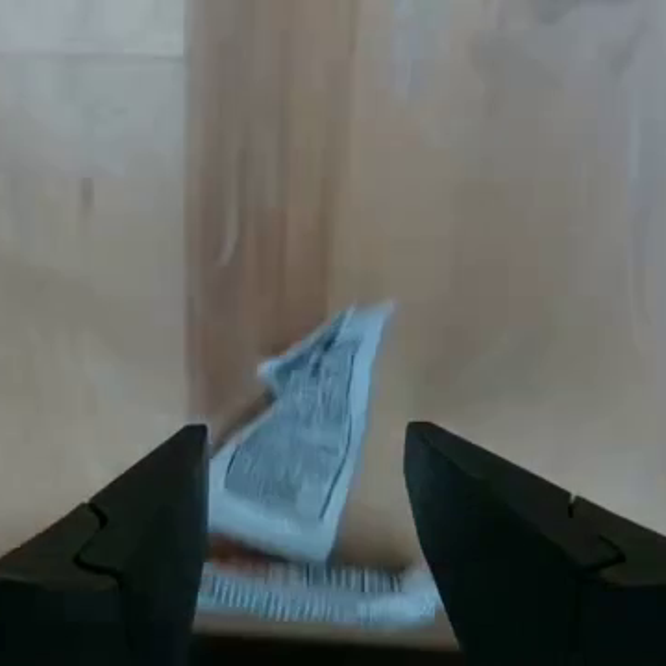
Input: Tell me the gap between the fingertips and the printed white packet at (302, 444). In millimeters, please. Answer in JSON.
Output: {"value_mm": 4}
